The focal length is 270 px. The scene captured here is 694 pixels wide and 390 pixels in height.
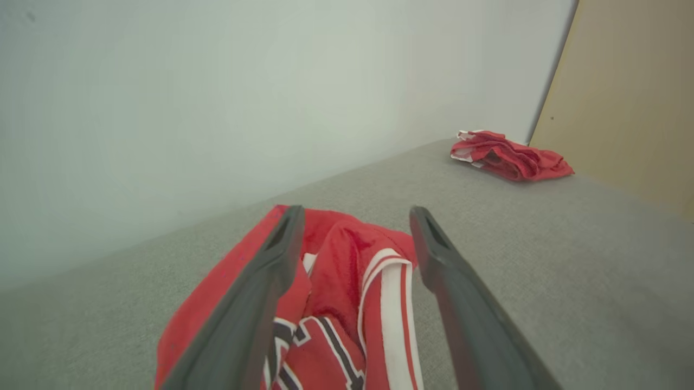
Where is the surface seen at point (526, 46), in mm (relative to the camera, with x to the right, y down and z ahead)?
(619, -490, 879)

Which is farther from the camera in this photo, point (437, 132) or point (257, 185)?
point (437, 132)

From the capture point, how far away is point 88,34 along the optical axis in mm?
306

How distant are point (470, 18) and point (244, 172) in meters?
0.692

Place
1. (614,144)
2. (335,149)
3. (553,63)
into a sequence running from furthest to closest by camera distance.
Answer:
(553,63) → (614,144) → (335,149)

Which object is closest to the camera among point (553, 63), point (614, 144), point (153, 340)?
point (153, 340)

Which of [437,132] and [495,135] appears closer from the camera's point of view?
[495,135]

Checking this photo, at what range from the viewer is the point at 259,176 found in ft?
1.720

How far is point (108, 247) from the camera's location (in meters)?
0.418

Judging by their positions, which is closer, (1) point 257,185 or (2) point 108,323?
(2) point 108,323

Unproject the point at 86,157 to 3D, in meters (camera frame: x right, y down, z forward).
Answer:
(-0.368, -0.044, 0.356)

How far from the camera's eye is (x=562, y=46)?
1.027 meters

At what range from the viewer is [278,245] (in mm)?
83

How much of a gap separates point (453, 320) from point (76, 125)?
0.489 m

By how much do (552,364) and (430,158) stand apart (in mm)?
342

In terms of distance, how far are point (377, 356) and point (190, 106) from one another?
0.431 meters

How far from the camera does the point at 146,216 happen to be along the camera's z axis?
43.5cm

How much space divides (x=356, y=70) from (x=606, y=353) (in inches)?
21.67

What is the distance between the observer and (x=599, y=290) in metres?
0.239

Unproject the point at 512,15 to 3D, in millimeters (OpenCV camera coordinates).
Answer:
(504, -525, 769)

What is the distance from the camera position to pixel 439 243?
0.281 ft

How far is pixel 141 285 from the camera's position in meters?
0.232

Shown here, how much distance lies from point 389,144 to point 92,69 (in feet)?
1.908
